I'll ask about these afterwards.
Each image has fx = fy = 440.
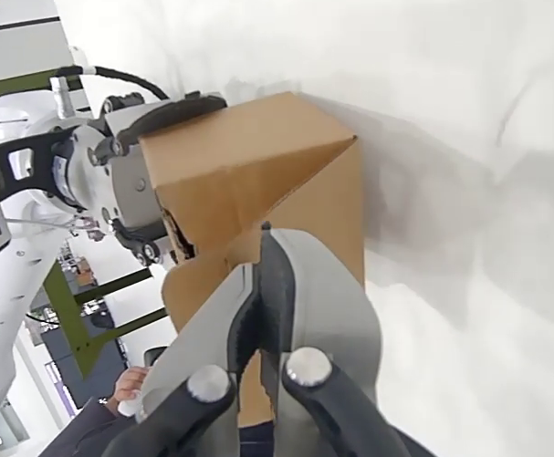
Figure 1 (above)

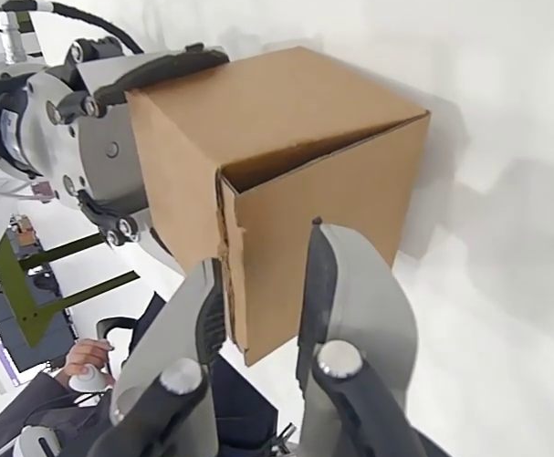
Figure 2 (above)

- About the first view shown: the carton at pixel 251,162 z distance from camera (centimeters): 17.4
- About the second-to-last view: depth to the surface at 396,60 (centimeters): 17.3
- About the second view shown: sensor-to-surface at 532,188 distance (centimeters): 14.1
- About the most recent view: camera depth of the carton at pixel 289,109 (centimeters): 15.3
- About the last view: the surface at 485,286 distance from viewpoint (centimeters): 16.9
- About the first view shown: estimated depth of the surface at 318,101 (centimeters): 22.3
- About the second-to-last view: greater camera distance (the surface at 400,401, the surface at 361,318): surface at 400,401
